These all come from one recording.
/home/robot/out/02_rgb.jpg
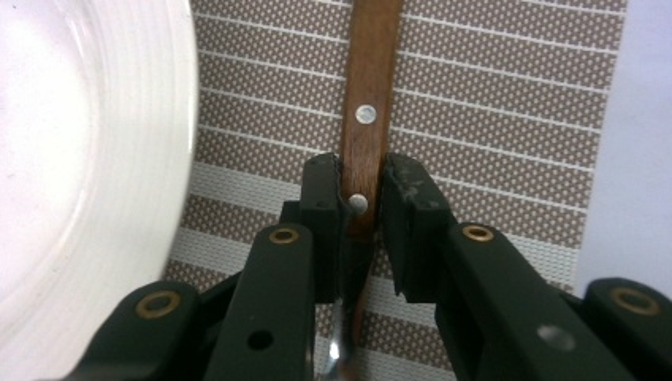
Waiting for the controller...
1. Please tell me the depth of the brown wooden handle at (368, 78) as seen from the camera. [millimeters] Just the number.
94
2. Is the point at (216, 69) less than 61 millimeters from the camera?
no
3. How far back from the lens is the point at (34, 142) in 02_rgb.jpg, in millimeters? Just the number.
118
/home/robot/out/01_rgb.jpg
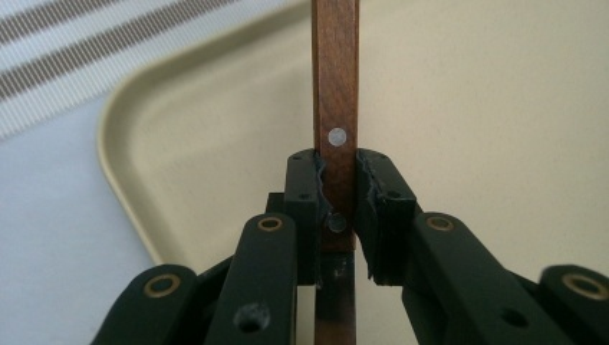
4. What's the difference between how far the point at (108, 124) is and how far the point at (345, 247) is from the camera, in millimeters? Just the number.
23
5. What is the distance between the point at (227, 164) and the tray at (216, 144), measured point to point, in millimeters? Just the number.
10
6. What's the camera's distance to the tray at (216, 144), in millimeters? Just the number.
135
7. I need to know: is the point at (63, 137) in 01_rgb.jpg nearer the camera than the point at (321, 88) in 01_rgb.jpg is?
no
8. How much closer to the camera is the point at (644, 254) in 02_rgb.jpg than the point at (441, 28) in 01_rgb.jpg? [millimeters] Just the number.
61
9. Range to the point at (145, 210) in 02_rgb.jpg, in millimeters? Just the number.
83
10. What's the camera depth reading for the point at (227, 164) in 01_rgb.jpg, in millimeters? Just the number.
134
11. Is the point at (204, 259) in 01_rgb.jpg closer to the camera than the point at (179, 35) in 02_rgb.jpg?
no
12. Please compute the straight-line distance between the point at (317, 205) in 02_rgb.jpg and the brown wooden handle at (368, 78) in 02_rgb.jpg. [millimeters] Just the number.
41
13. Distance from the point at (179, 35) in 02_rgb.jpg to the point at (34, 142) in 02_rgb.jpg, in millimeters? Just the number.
77
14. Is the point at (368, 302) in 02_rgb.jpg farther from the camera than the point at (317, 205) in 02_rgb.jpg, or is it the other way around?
point at (368, 302) in 02_rgb.jpg
